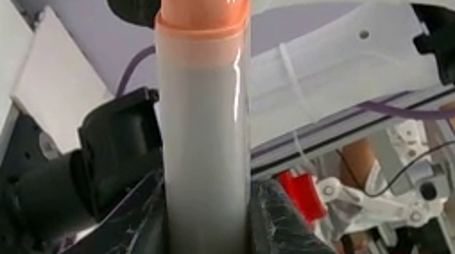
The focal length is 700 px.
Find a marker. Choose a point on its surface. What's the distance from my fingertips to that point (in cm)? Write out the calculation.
Where the fingertips would meet: at (212, 188), depth ≈ 14.9 cm
Marker: at (205, 11), depth ≈ 10.8 cm
Ahead = object depth - fingertip depth = 10.8 - 14.9 = -4.1 cm
Right of the fingertips ≈ 0.1 cm
Down from the fingertips ≈ -3.2 cm
Distance = sqrt(ahead^2 + right^2 + down^2) = sqrt((-4.1)^2 + 0.1^2 + (-3.2)^2) = 5.2 cm
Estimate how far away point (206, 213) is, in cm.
12.3
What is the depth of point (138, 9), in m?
0.295
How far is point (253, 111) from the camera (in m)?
0.480
